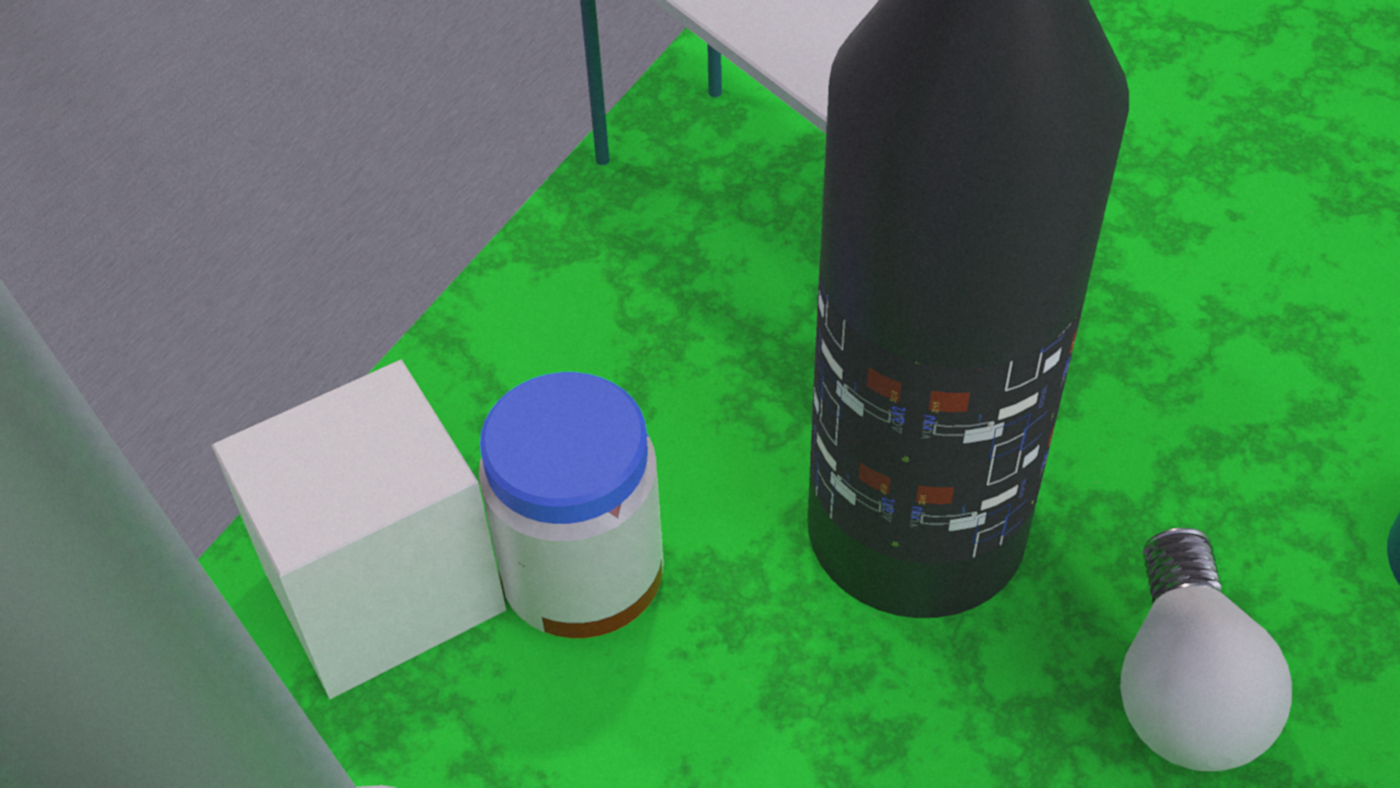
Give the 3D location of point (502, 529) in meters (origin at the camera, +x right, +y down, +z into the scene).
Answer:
(-0.070, 0.048, 0.611)

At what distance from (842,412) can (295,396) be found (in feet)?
3.85

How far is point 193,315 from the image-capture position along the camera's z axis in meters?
1.74

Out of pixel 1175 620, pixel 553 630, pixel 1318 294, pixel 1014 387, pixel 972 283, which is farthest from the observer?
pixel 1318 294

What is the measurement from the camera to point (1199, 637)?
0.59m

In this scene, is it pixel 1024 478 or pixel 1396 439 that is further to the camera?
pixel 1396 439

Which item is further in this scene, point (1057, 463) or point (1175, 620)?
point (1057, 463)

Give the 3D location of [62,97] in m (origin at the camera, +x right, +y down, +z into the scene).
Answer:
(-0.723, -0.336, 1.947)

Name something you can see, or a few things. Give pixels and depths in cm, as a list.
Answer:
- box [365, 525]: 58.8 cm

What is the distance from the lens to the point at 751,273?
30.44 inches

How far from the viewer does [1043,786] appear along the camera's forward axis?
2.031 feet

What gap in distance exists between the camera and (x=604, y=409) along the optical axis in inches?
24.00

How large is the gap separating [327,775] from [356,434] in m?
0.28

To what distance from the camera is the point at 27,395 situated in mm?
230

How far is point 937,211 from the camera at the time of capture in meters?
0.49

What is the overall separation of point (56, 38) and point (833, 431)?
5.490ft

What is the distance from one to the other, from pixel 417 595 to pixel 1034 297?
0.25m

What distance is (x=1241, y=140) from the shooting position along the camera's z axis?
81.8 centimetres
